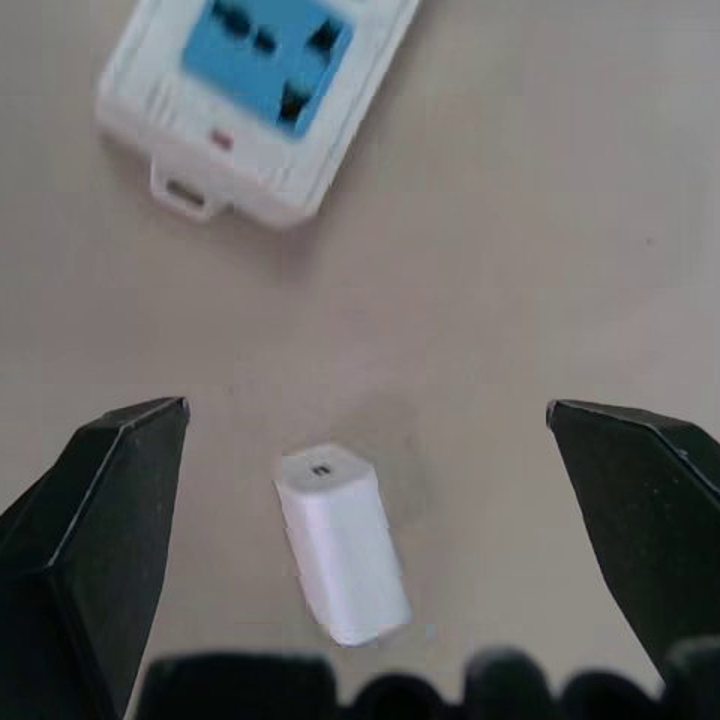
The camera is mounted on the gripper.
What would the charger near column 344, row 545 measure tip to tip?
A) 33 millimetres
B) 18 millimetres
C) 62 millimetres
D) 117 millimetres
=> C
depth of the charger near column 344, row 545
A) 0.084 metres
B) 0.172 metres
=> B
